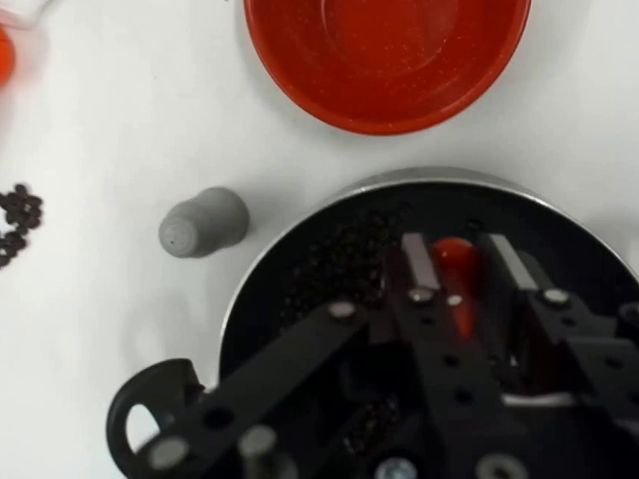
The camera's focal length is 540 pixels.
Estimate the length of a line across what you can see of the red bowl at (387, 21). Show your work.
True span ≈ 15.0 cm
Opposite edges: (252, 39), (519, 39)
Apparent span = 519 - 252 = 267 px
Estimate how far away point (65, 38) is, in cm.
41.0
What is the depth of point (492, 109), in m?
0.366
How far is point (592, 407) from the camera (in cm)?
9.4
